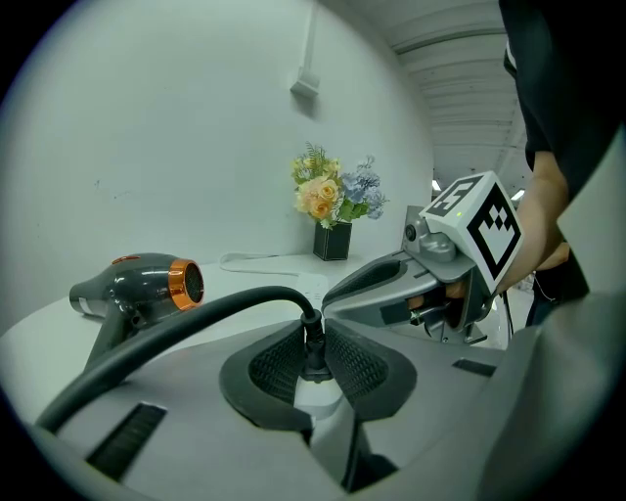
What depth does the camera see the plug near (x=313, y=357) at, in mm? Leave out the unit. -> 104
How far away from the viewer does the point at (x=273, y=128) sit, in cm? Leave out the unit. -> 36.0
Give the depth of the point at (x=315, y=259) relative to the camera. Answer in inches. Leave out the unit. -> 18.2
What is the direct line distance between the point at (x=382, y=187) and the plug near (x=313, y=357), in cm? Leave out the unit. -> 91.1
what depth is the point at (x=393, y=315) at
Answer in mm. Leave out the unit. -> 104
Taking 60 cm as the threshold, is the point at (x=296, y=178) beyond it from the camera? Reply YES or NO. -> NO.
